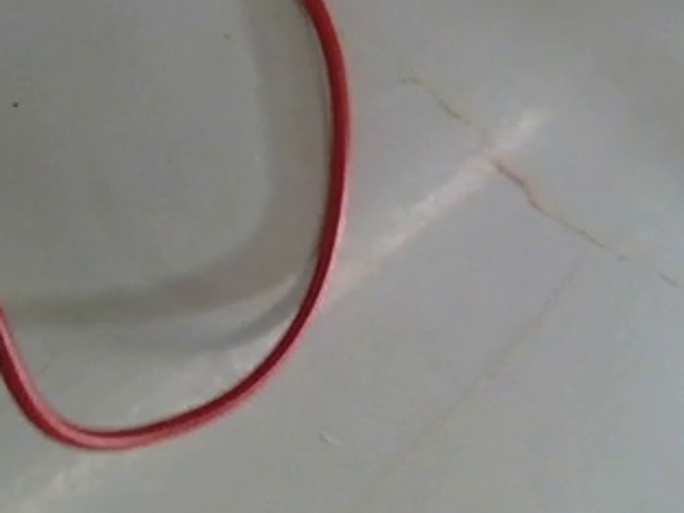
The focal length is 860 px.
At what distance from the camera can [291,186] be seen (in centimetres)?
14.7

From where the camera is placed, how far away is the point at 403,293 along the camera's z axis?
6.26 inches

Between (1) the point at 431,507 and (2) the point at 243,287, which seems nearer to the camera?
(2) the point at 243,287

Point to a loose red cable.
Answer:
(335, 138)

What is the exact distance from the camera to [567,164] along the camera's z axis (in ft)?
0.535

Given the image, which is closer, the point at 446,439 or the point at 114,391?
the point at 114,391

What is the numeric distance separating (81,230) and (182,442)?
0.042m

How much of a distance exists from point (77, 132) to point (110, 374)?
0.041 meters

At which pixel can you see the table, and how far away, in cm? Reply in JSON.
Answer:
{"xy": [597, 7], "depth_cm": 15.6}

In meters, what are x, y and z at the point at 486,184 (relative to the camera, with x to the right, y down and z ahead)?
(0.026, -0.013, 0.158)

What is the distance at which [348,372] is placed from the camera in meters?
0.159

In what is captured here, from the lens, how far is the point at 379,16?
0.144 metres

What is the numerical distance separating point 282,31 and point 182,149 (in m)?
0.025

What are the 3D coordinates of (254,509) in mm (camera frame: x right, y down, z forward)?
(-16, 47, 161)

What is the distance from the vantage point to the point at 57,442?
0.476 feet

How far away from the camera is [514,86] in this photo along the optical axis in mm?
155

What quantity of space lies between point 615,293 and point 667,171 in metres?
0.026

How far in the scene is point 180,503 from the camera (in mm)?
155
